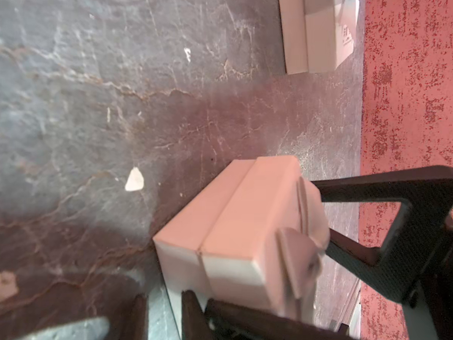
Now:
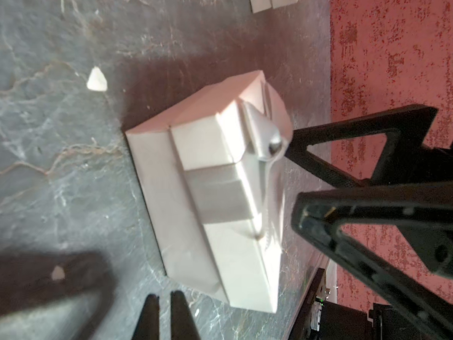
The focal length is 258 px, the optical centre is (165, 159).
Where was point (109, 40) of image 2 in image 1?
[148, 137]
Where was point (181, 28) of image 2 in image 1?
[217, 108]
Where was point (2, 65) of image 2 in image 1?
[49, 188]
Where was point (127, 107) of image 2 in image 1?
[161, 200]
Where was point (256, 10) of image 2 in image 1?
[290, 71]
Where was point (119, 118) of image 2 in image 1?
[153, 213]
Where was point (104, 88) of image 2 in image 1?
[140, 187]
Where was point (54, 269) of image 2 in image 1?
out of view
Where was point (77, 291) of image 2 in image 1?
out of view
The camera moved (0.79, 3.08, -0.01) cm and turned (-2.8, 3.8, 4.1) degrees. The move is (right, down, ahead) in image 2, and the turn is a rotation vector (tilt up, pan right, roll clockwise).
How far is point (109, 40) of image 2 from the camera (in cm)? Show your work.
Match in image 1: (148, 137)
Lens distortion: small, but non-square pixels can throw off triangulation
Estimated depth ≈ 9.9 cm
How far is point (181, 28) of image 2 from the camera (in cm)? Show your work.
Match in image 1: (217, 108)
Lens distortion: small, but non-square pixels can throw off triangulation
Estimated depth ≈ 13.5 cm
